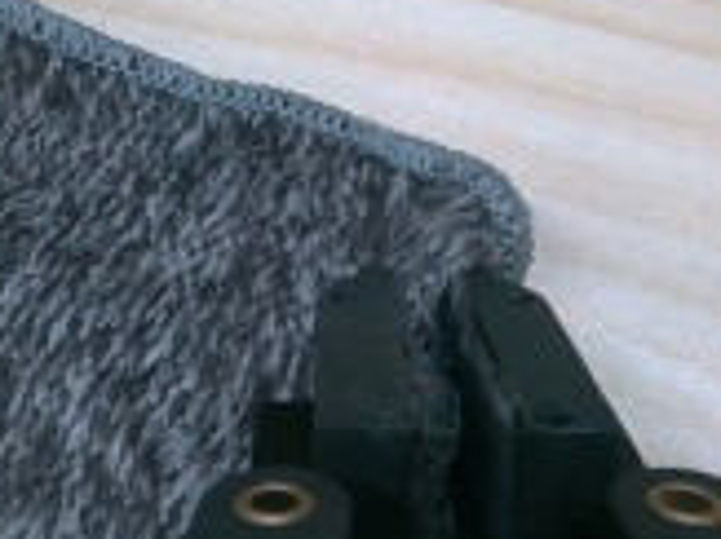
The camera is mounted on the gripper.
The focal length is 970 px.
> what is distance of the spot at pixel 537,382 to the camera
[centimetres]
7.7 centimetres.
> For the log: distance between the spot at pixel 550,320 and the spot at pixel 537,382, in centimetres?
1.2 centimetres.
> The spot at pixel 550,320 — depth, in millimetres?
87 millimetres.
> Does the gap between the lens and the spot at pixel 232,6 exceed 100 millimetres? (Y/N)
Y.
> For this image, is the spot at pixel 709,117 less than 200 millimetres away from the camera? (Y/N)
Y.
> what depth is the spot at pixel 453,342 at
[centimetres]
9.0 centimetres.
